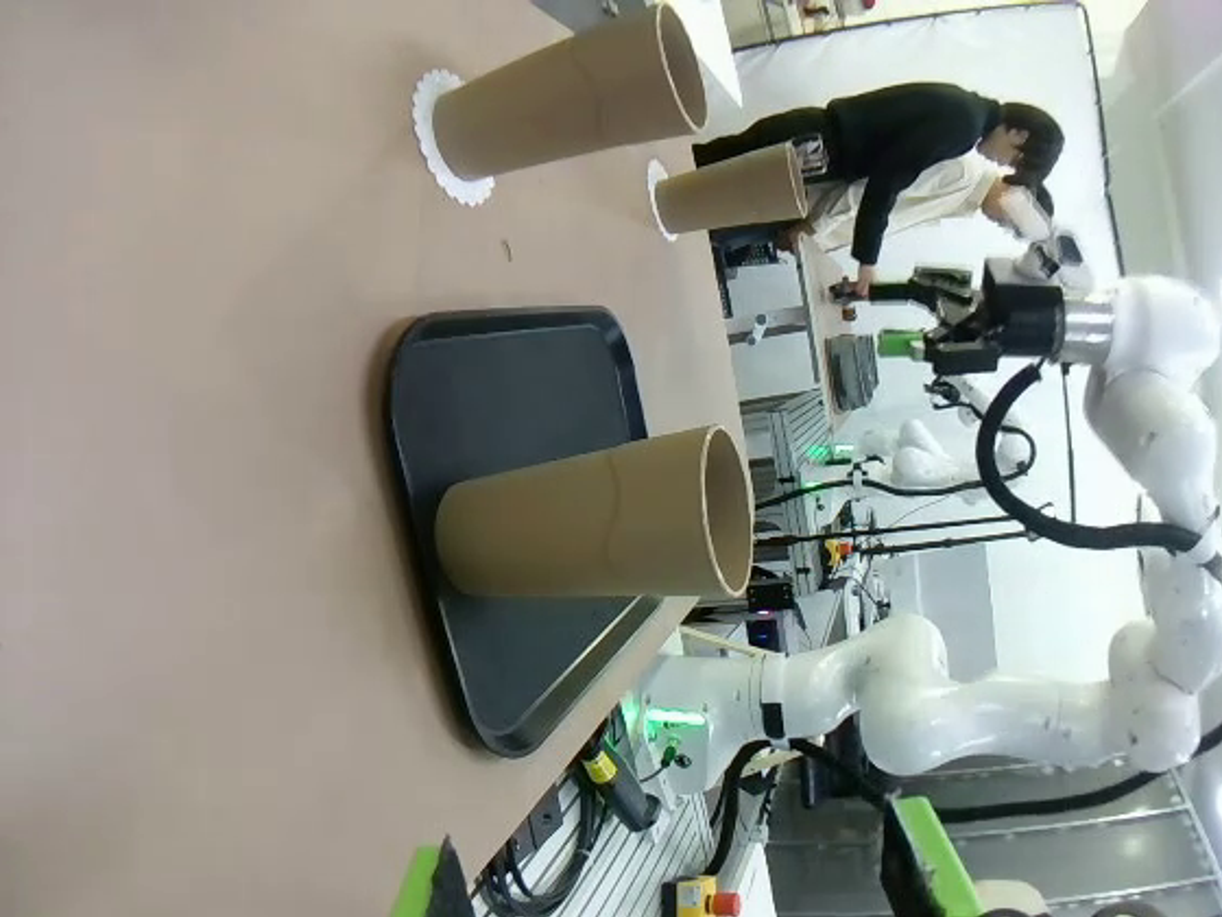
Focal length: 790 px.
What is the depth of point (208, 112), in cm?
26.0
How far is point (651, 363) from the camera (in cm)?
77.6
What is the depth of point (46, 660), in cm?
19.7
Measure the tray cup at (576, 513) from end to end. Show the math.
Real size ≈ 17.1 cm
Edge pixels: (437, 513), (751, 513)
Apparent size = 751 − 437 = 314 px
